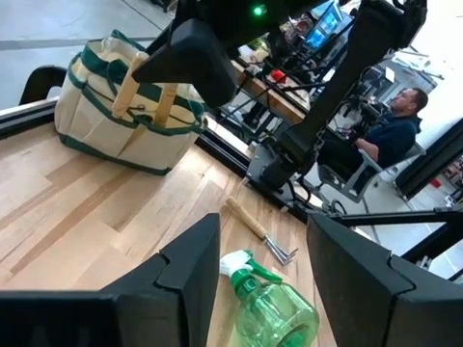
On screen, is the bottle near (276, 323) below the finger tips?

Yes.

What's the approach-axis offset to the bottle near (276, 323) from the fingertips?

About 16.1cm along the axis.

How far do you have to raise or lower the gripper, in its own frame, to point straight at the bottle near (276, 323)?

You'd move 20.4cm down.

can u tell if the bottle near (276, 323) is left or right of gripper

It's right for the bottle near (276, 323).

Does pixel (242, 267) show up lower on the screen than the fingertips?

Yes.

